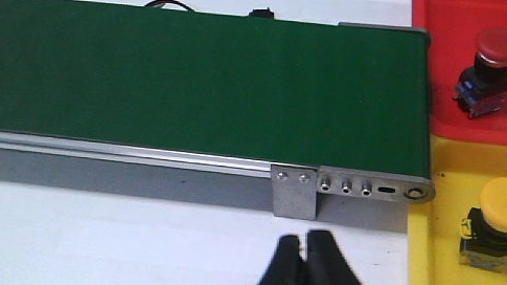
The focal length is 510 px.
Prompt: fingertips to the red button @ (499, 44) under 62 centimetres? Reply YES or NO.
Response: YES

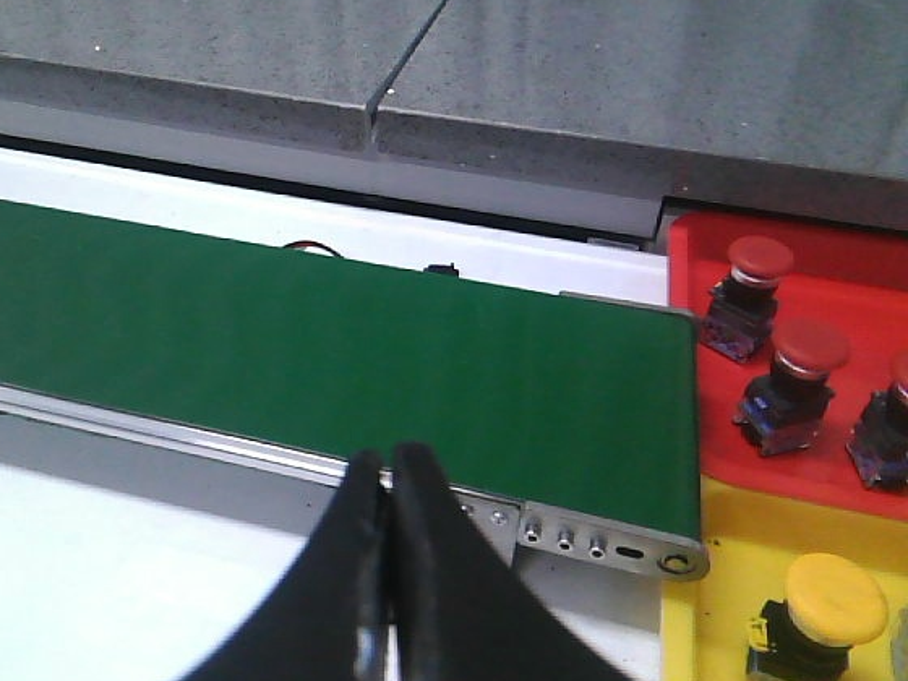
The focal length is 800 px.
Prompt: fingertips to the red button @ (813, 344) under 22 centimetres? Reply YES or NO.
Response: NO

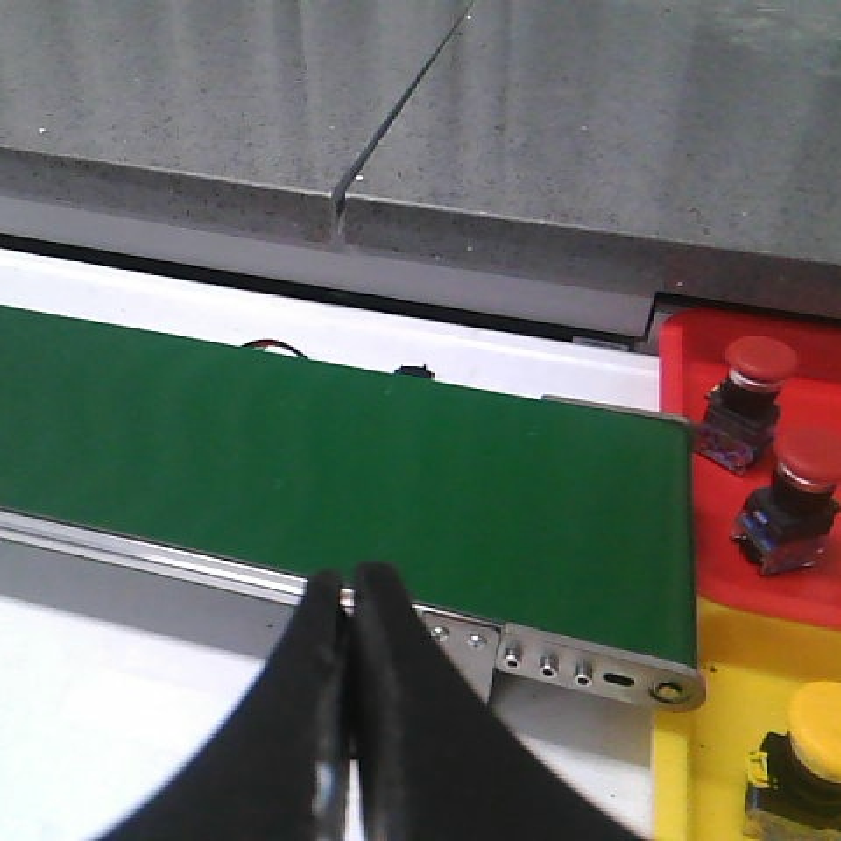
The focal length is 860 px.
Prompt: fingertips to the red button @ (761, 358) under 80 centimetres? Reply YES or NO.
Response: YES

